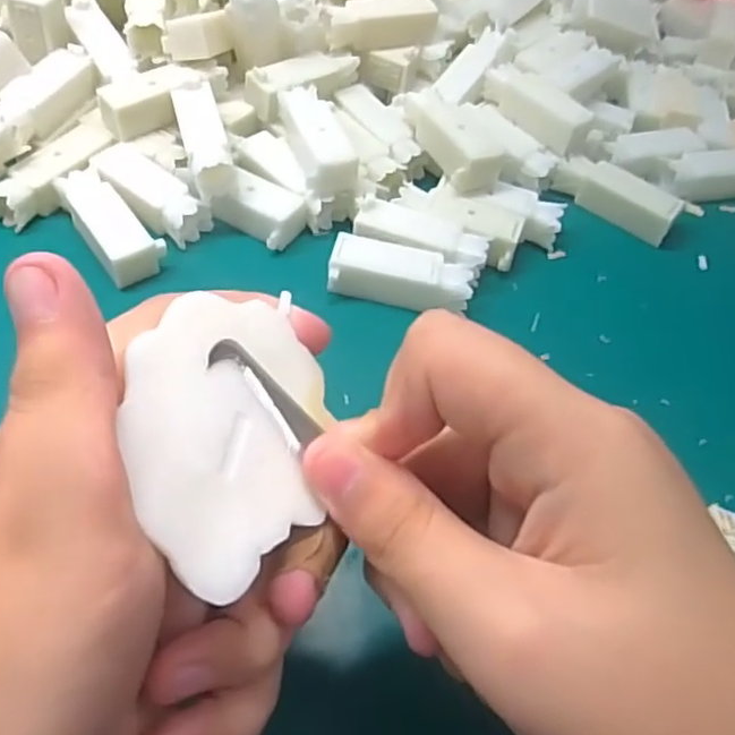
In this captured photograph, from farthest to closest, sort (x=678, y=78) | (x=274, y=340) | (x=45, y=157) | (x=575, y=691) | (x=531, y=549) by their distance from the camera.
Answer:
(x=678, y=78)
(x=45, y=157)
(x=274, y=340)
(x=531, y=549)
(x=575, y=691)

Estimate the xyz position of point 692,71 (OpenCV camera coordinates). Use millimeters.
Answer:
(201, -183, 427)

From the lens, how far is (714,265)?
0.35 m

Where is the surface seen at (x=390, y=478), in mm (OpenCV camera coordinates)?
(5, 24, 166)

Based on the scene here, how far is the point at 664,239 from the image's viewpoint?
35.6 centimetres

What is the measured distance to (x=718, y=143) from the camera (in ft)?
1.27

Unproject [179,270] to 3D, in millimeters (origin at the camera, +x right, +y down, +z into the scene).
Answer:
(-84, -44, 316)

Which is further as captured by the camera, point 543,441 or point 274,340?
point 274,340

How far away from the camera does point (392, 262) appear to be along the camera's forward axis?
306mm

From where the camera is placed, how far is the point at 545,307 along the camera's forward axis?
0.32m

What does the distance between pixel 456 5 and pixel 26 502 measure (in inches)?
14.92

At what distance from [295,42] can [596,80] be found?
0.17 metres

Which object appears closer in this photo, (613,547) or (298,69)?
(613,547)

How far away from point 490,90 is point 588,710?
322mm

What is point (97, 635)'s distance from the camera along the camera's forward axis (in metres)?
0.13

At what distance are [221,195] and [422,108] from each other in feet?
0.37

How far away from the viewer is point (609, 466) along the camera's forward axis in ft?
0.47

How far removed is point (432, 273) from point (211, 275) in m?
0.10

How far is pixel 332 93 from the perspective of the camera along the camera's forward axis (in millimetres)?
365

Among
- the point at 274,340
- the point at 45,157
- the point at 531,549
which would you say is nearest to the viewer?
the point at 531,549

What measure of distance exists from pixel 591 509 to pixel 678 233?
0.861ft

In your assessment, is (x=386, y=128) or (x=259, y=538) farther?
(x=386, y=128)

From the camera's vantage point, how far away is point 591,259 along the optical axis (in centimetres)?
34.3
